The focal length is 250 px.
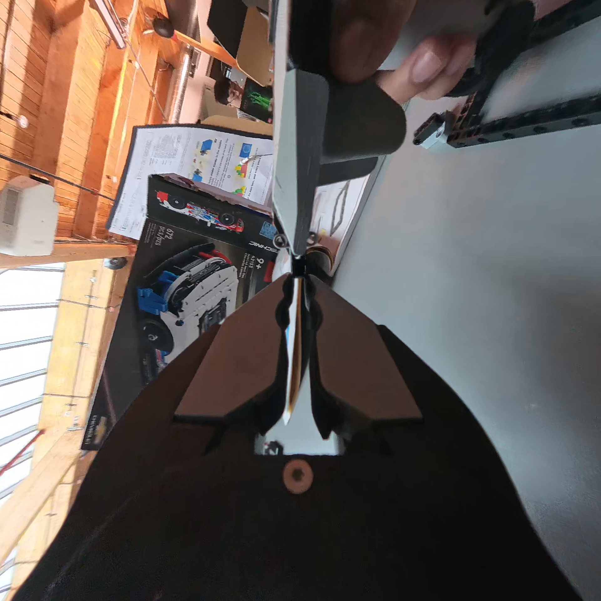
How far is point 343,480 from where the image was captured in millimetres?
49

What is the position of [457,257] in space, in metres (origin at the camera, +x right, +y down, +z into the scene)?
(0.092, -0.025, 0.148)

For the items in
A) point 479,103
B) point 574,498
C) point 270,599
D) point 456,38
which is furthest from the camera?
point 479,103

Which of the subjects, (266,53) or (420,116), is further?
(266,53)

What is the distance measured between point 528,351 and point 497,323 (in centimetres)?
1.7

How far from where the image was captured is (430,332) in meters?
0.152

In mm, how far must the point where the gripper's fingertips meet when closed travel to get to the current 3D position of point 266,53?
2185

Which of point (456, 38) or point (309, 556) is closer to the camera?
point (309, 556)

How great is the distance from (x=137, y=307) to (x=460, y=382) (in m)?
0.449

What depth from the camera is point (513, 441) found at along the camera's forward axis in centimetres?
10.1

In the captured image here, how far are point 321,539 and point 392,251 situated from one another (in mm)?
196

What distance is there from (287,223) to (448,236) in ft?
0.357

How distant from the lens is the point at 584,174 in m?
0.101

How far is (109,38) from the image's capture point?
4.109 m

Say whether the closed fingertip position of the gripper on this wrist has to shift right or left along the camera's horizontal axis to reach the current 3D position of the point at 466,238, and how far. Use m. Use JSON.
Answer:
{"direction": "right", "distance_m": 0.095}

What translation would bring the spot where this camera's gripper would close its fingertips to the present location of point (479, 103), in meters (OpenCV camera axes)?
(0.112, -0.107, 0.005)

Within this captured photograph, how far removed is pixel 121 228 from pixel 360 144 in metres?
0.738

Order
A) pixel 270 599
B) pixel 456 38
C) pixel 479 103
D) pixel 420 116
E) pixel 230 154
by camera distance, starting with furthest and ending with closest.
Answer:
pixel 230 154 > pixel 420 116 > pixel 479 103 > pixel 456 38 > pixel 270 599

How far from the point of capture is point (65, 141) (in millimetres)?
3452

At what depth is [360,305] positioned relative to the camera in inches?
9.14

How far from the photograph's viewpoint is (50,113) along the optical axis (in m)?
3.281

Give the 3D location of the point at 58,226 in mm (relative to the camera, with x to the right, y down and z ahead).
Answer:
(-3951, -1215, 4120)

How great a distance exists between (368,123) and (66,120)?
5.077 meters

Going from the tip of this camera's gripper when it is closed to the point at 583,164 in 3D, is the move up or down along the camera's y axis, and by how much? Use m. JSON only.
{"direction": "up", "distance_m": 0.040}

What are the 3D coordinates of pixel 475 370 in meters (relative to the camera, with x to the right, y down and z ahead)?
(0.085, 0.034, 0.122)

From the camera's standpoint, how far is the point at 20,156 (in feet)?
10.253

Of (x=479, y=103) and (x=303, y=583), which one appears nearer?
(x=303, y=583)
